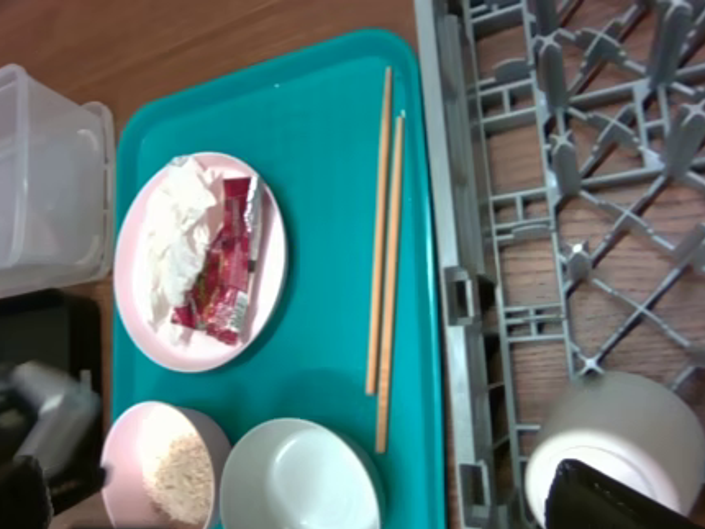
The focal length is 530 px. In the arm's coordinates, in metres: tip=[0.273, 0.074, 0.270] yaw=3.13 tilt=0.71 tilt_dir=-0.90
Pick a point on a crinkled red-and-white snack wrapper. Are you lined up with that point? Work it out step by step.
Crinkled red-and-white snack wrapper: at (222, 261)
Where the gripper would land if it went straight down: (479, 400)
Gap right in the image ≈ -0.205 m
Gap up in the image ≈ 0.092 m
Image right, in the arm's axes = (cos(yaw), sin(yaw)) = (cos(3.13), sin(3.13)) = (-1.000, 0.012)
Image up, in the arm's axes = (-sin(yaw), cos(yaw)) = (-0.012, -1.000)
Move = gap right × image right + gap up × image up = -0.205 × (-1.000, 0.012) + 0.092 × (-0.012, -1.000) = (0.204, -0.094) m
Goal = tip + move = (0.273, 0.074) + (0.204, -0.094) = (0.477, -0.020) m
Distance to move = √(0.204² + (-0.094)²) = 0.225 m
Lined up (within 0.02 m)? 0.225 ≥ 0.02, so no
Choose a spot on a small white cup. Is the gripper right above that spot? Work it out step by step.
Small white cup: at (615, 446)
Where the gripper would land if it went straight down: (479, 400)
Gap right in the image ≈ 0.055 m
Gap up in the image ≈ -0.013 m
Image right, in the arm's axes = (cos(yaw), sin(yaw)) = (cos(3.13), sin(3.13)) = (-1.000, 0.012)
Image up, in the arm's axes = (-sin(yaw), cos(yaw)) = (-0.012, -1.000)
Move = gap right × image right + gap up × image up = 0.055 × (-1.000, 0.012) + (-0.013) × (-0.012, -1.000) = (-0.055, 0.014) m
Goal = tip + move = (0.273, 0.074) + (-0.055, 0.014) = (0.218, 0.088) m
Distance to move = √((-0.055)² + 0.014²) = 0.057 m
Lined up (within 0.02 m)? 0.057 ≥ 0.02, so no
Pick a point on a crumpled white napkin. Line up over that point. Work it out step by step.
Crumpled white napkin: at (169, 230)
Where the gripper would land if it went straight down: (479, 400)
Gap right in the image ≈ -0.259 m
Gap up in the image ≈ 0.121 m
Image right, in the arm's axes = (cos(yaw), sin(yaw)) = (cos(3.13), sin(3.13)) = (-1.000, 0.012)
Image up, in the arm's axes = (-sin(yaw), cos(yaw)) = (-0.012, -1.000)
Move = gap right × image right + gap up × image up = -0.259 × (-1.000, 0.012) + 0.121 × (-0.012, -1.000) = (0.258, -0.124) m
Goal = tip + move = (0.273, 0.074) + (0.258, -0.124) = (0.531, -0.050) m
Distance to move = √(0.258² + (-0.124)²) = 0.286 m
Lined up already (within 0.02 m)? 0.286 ≥ 0.02, so no
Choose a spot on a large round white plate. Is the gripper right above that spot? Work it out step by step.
Large round white plate: at (161, 334)
Where the gripper would land if it went straight down: (479, 400)
Gap right in the image ≈ -0.285 m
Gap up in the image ≈ 0.034 m
Image right, in the arm's axes = (cos(yaw), sin(yaw)) = (cos(3.13), sin(3.13)) = (-1.000, 0.012)
Image up, in the arm's axes = (-sin(yaw), cos(yaw)) = (-0.012, -1.000)
Move = gap right × image right + gap up × image up = -0.285 × (-1.000, 0.012) + 0.034 × (-0.012, -1.000) = (0.285, -0.037) m
Goal = tip + move = (0.273, 0.074) + (0.285, -0.037) = (0.558, 0.037) m
Distance to move = √(0.285² + (-0.037)²) = 0.287 m
Lined up (within 0.02 m)? 0.287 ≥ 0.02, so no
